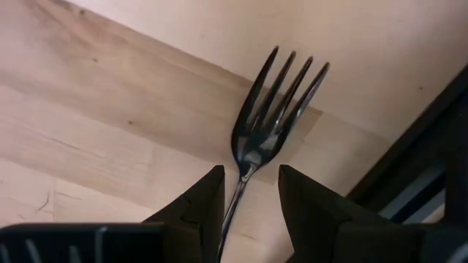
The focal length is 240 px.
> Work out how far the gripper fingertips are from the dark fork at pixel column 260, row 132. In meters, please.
About 0.022 meters
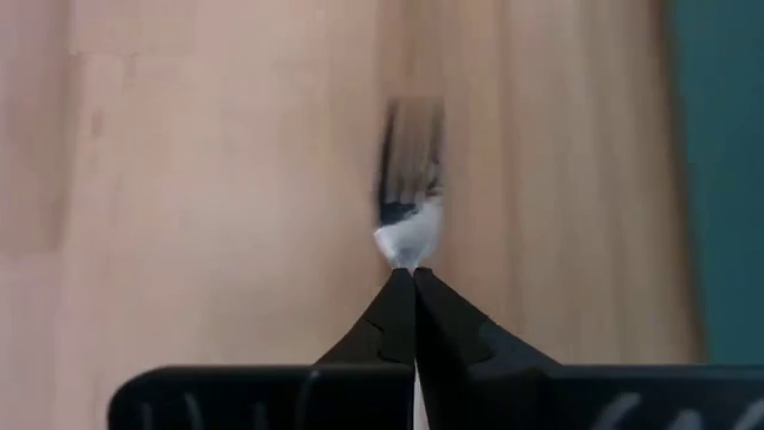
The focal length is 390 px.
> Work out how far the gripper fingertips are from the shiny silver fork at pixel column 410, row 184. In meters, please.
About 0.044 meters
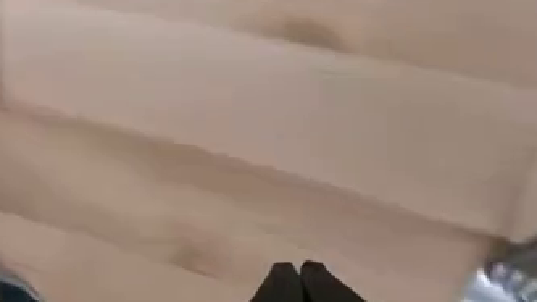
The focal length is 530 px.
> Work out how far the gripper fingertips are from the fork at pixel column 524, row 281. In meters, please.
About 0.091 meters
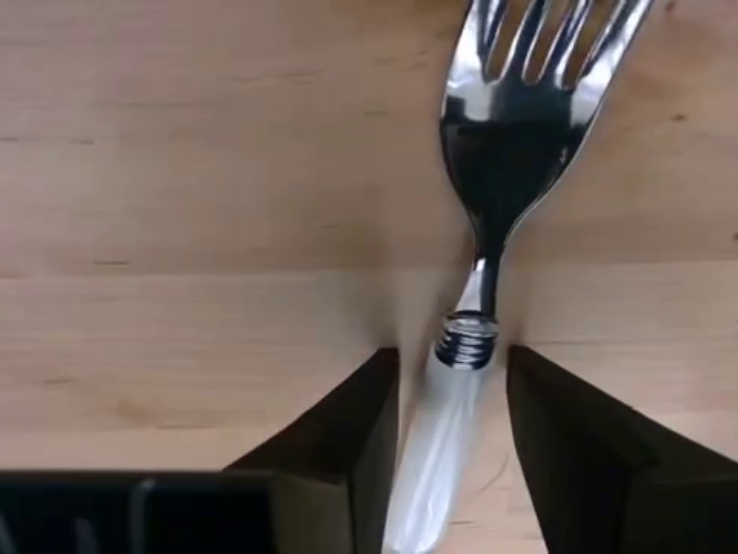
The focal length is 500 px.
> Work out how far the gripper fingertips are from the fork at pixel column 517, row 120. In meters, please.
About 0.057 meters
